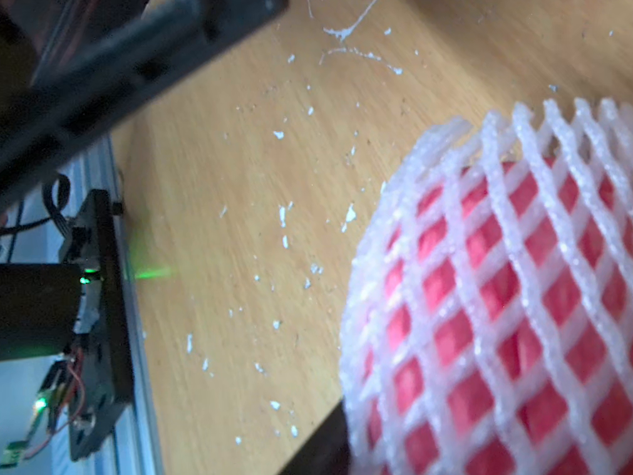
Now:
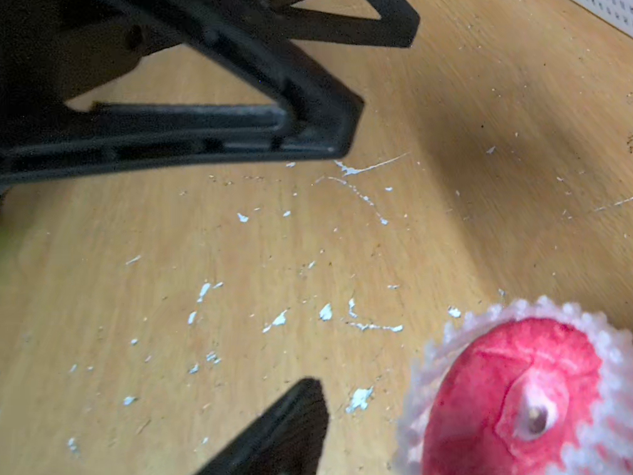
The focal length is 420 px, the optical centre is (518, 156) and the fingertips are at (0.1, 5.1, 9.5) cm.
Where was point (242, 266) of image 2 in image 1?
[299, 179]
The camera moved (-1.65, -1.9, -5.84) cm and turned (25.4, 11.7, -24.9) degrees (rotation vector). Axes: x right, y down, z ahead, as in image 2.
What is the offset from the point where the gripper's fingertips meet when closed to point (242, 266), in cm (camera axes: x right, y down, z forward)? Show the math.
Match in image 1: (299, 179)
Lens distortion: small
With the camera's turn undone = (299, 179) rotated by (-25.4, -11.7, 24.9) degrees = (121, 250)
Shift in x = 121 - 242 = -121 px
Pixels from centre = 121 - 518 = -397 px
Depth = (focal length × move right - pixels from centre × move ahead) / shift = (420 × (-1.65) - (-397) × (-5.84)) / (-121) = (-693 - 2318.48) / (-121) = -3011.48 / (-121) = 24.9 cm
Right of the camera ≈ -16.4 cm
Down from the camera ≈ 6.1 cm
From the fingertips = (right, down, depth) - fingertips = (-16.4, 6.1, 24.9) - (0.1, 5.1, 9.5) = (-16.5, 1.0, 15.4) cm
Would the fingertips close on that exact spot? no
